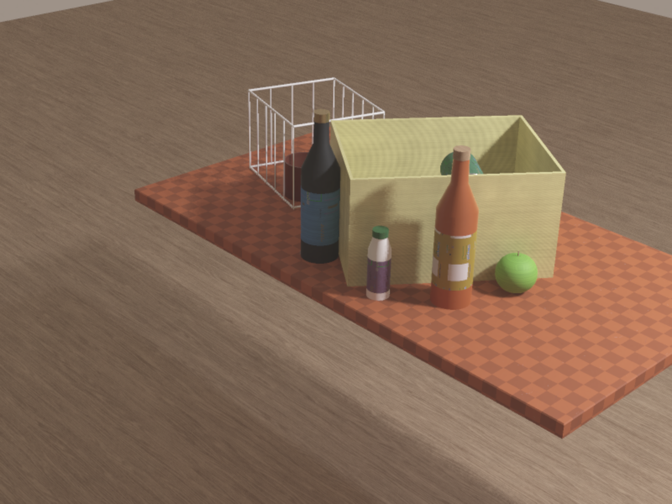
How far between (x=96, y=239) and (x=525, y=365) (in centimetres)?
239.1

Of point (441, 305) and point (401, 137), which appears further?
point (401, 137)

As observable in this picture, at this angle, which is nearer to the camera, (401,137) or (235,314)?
(401,137)

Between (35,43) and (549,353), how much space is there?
4719 millimetres

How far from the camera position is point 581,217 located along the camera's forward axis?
4.179m

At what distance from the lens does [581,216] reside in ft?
13.752

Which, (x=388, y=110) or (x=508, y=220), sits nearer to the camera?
(x=508, y=220)

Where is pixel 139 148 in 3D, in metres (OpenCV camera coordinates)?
(-0.833, -0.439, 4.701)

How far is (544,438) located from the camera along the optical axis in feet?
9.712

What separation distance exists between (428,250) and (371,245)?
12.9 cm

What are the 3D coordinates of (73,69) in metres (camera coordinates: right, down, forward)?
(-1.325, -0.922, 5.609)

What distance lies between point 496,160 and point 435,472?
89.9cm

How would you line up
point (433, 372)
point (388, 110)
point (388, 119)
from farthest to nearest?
point (388, 110) → point (433, 372) → point (388, 119)

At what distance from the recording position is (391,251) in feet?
6.807

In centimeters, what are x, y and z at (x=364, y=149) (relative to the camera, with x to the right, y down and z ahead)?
(5.8, -21.2, 229.2)

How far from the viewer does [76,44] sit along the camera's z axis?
5.985m

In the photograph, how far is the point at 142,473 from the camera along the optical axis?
9.188ft

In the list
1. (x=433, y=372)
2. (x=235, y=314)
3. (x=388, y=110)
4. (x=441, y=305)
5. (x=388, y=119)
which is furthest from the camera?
(x=388, y=110)

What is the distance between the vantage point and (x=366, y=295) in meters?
2.067

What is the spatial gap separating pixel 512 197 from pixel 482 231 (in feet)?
0.278

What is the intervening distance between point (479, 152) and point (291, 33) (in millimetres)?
4086

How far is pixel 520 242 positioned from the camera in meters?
2.100

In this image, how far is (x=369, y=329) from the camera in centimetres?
200.8
